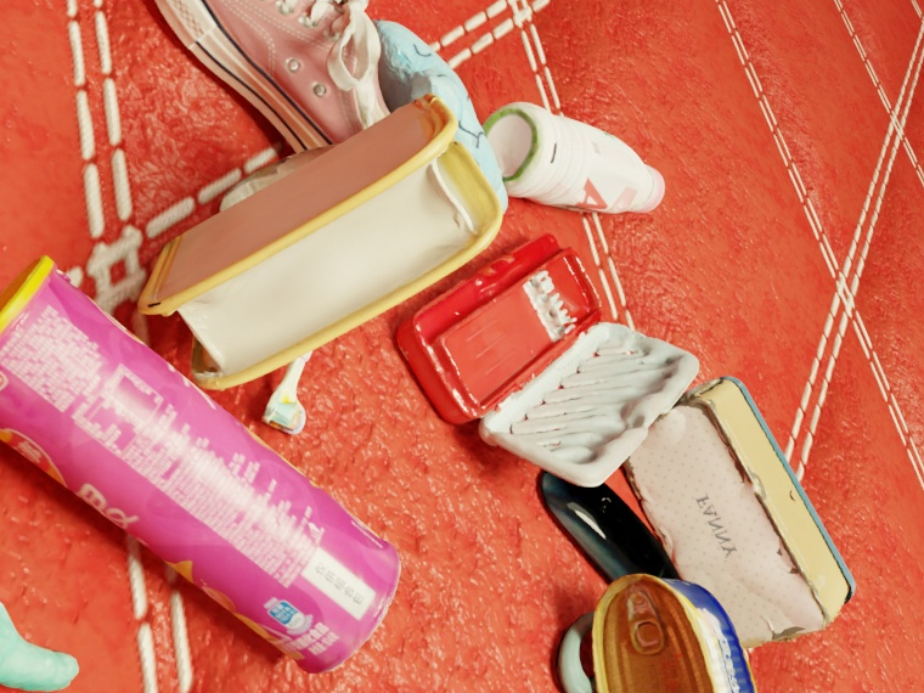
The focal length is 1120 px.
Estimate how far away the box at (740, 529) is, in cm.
75.0
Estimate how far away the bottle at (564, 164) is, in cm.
85.7
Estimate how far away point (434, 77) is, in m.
0.71
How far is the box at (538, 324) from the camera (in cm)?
72.1
